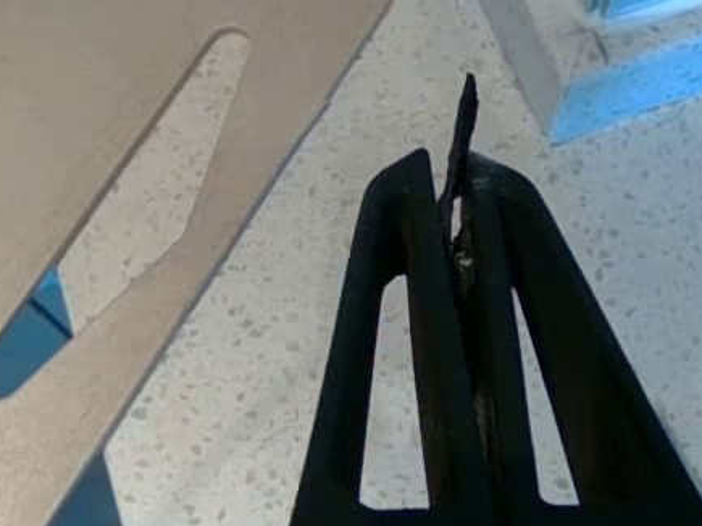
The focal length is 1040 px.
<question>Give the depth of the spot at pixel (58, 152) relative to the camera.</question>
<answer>375 millimetres</answer>
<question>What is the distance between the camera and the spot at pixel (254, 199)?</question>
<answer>366 millimetres</answer>
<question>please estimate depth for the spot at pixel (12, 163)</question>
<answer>374 millimetres</answer>
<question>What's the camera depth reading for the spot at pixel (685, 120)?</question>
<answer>368 millimetres</answer>
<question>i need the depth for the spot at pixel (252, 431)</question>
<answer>337 millimetres</answer>
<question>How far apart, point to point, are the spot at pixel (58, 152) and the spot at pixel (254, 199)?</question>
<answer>74 millimetres</answer>
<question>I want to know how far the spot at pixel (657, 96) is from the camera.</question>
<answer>356 millimetres</answer>
